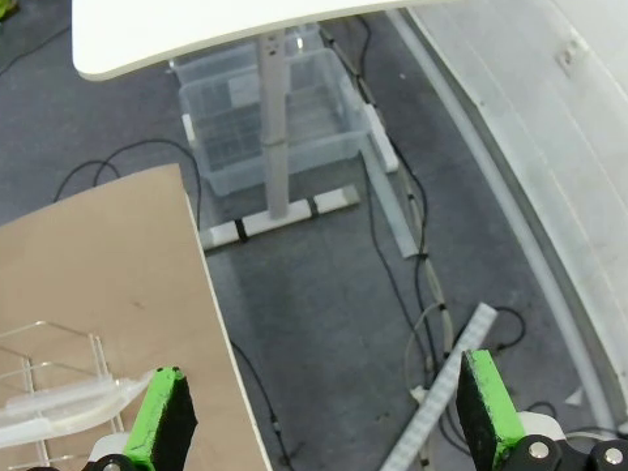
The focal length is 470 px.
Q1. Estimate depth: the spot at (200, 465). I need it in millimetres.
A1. Roughly 382mm.

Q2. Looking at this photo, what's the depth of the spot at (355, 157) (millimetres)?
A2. Roughly 1567mm.

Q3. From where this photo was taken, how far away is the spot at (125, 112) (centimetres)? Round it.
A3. Roughly 159cm.

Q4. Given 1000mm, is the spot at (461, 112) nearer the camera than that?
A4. No.

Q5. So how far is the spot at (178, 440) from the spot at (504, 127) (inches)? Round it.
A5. Roughly 62in.

